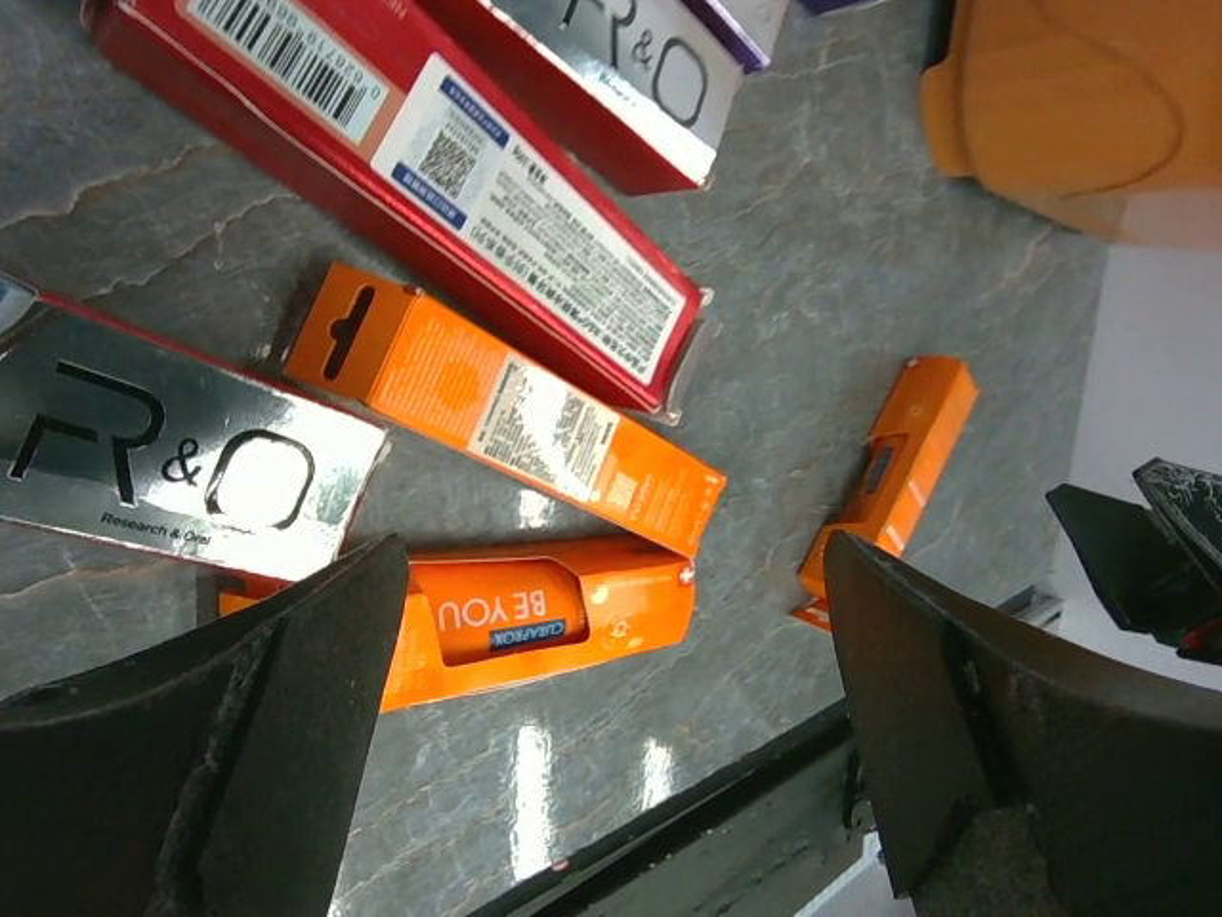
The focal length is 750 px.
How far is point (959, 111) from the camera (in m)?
0.406
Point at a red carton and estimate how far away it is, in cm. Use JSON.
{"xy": [350, 96], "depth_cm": 18.2}
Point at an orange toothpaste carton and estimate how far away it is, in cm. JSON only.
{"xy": [379, 342], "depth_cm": 21.1}
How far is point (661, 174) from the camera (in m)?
0.266
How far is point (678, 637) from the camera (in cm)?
31.9
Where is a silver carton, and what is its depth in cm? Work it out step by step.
Position in the image: (138, 444)
Endpoints: (119, 543), (193, 357)
Size in the image = √((193 − 119)² + (543 − 357)²) = 200 px
True size ≈ 4.6 cm
Depth = focal length × true size ÷ size in the image = 750 × 4.6 ÷ 200 = 17.2 cm
